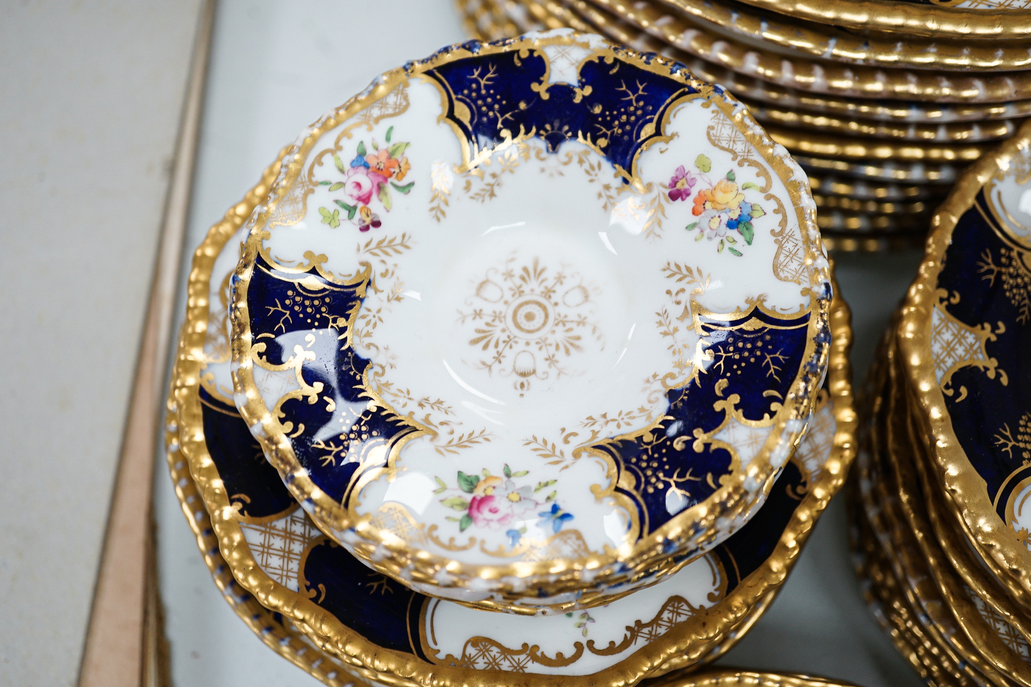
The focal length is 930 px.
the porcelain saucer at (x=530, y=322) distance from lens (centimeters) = 24.0
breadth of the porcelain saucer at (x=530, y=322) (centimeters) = 14.3
